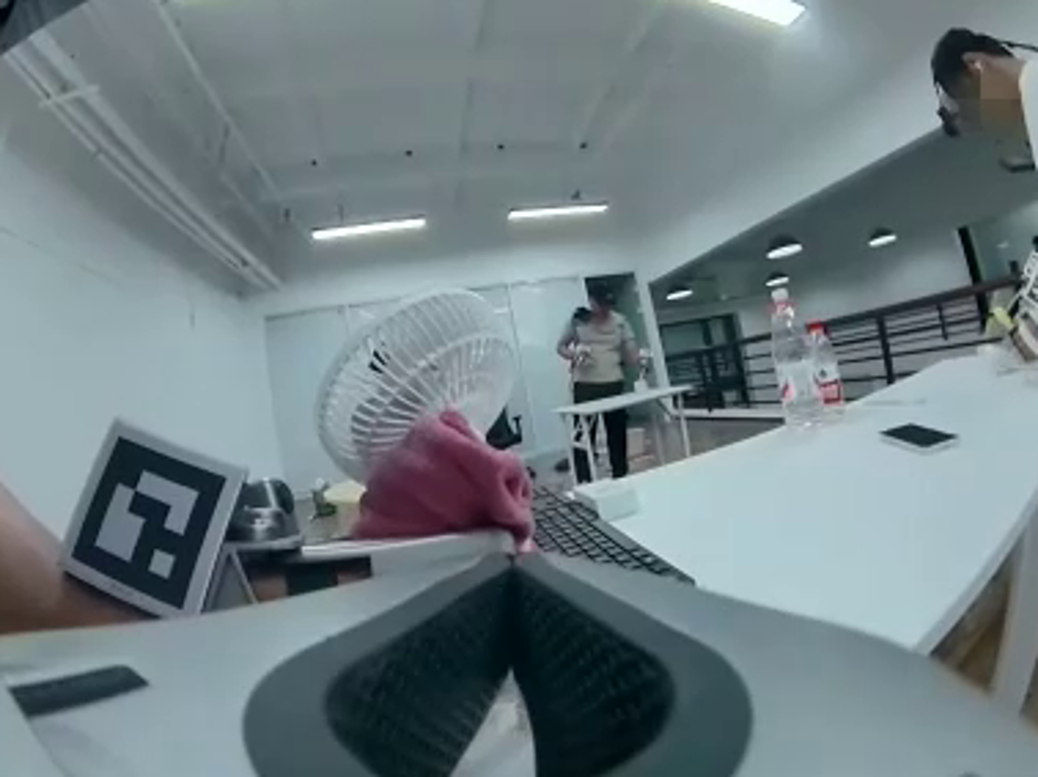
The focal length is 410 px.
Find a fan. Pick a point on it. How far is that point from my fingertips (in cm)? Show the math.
Where the fingertips would meet: at (484, 532), depth ≈ 10.7 cm
Fan: at (437, 352), depth ≈ 23.4 cm
Forward = object depth - fingertip depth = 23.4 - 10.7 = 12.7 cm
Right of the fingertips ≈ -3.4 cm
Down from the fingertips ≈ -4.5 cm
Straight-line distance = √(forward² + right² + down²) = √(12.7² + (-3.4)² + (-4.5)²) = 13.9 cm
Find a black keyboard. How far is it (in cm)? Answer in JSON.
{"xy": [572, 528], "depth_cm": 47.1}
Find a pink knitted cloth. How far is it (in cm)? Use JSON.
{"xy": [443, 479], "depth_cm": 18.0}
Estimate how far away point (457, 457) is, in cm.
17.9
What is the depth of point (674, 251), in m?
5.02
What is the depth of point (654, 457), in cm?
369.5
